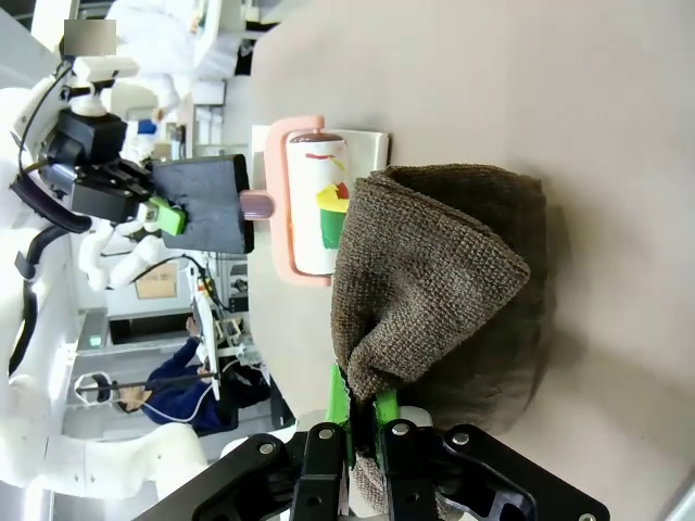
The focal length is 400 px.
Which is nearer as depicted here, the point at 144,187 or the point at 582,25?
the point at 582,25

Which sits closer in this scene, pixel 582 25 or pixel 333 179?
pixel 582 25

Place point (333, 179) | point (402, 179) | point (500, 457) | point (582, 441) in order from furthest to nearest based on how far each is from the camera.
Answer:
point (333, 179), point (582, 441), point (402, 179), point (500, 457)

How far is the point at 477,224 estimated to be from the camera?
0.110 metres

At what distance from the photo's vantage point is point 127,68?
0.974 ft

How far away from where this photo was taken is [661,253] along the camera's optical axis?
12.8 centimetres

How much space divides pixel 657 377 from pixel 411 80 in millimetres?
275

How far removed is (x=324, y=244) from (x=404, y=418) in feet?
0.636

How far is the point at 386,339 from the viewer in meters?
0.119

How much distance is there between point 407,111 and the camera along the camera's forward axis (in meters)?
0.308

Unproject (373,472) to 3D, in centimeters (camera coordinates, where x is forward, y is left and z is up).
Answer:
(11.8, -1.1, -6.5)

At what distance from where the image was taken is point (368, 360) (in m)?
0.121

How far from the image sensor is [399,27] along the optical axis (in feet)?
0.973

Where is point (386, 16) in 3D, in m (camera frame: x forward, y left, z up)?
(0.311, -0.043, 0.236)

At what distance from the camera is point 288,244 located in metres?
0.302

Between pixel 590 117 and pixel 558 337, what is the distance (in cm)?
11.6

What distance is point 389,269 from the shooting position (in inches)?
4.72

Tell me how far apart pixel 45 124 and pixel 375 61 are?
0.319 metres

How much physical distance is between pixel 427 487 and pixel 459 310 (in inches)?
2.05

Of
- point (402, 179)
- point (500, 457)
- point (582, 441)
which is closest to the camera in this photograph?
point (500, 457)

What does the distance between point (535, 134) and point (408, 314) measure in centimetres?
14.3

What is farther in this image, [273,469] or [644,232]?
[644,232]

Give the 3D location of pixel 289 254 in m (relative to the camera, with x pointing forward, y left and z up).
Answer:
(0.305, 0.039, 0.014)
